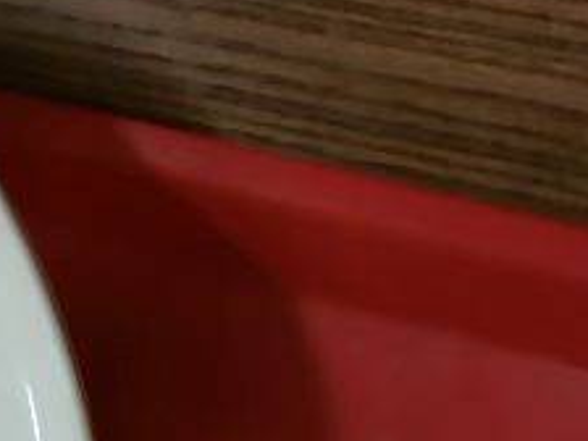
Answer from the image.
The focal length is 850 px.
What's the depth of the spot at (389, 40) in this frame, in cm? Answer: The spot at (389, 40) is at a depth of 11.5 cm.
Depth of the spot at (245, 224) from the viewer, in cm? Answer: Looking through the camera, the spot at (245, 224) is about 10.4 cm away.
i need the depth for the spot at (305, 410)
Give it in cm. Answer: In camera coordinates, the spot at (305, 410) has a depth of 11.2 cm.
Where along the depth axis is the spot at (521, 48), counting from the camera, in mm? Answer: The z-distance from the camera to the spot at (521, 48) is 114 mm.
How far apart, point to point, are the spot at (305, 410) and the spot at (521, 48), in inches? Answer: A string stretched from the spot at (305, 410) to the spot at (521, 48) would measure 2.1 in.
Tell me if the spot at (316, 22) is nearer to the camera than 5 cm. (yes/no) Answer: No
